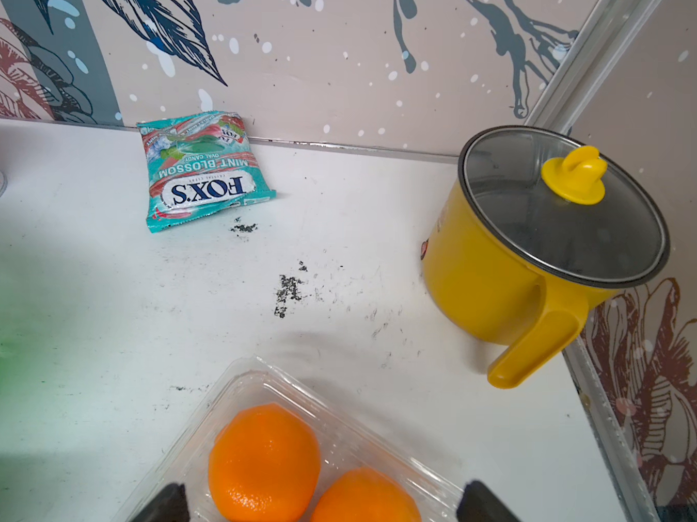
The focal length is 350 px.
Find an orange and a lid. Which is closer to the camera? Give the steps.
Orange: pixel (263, 469), depth ≈ 21.8 cm
Lid: pixel (597, 239), depth ≈ 25.6 cm
Compare the depths: 21.8 < 25.6
Closer: orange
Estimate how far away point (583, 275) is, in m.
0.242
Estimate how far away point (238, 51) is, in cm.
41.7
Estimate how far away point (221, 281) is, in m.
0.348
